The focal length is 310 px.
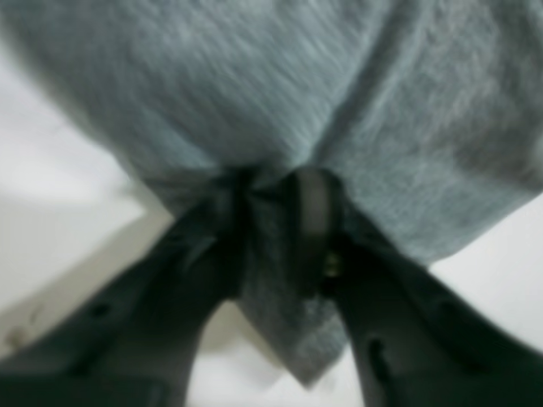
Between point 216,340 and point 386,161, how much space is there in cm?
10.5

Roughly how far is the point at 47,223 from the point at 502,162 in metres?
0.193

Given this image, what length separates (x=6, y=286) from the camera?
0.117 metres

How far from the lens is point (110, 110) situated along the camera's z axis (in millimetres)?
105

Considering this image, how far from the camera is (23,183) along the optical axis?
0.115 metres

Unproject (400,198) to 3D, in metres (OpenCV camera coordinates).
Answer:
(0.054, -0.002, 0.128)

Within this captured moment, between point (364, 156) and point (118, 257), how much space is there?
0.348 ft

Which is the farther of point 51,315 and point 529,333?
point 529,333

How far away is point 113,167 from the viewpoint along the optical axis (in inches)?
4.64

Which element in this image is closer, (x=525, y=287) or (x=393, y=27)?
(x=393, y=27)

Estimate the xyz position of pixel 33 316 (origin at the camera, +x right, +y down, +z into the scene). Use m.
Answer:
(-0.092, 0.044, 0.119)

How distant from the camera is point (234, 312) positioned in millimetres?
133

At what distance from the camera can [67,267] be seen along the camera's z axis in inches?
4.74

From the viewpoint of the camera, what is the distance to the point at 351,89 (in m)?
0.120

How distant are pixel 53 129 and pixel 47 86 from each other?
1.5 cm

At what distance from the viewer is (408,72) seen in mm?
123

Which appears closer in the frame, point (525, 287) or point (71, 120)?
point (71, 120)
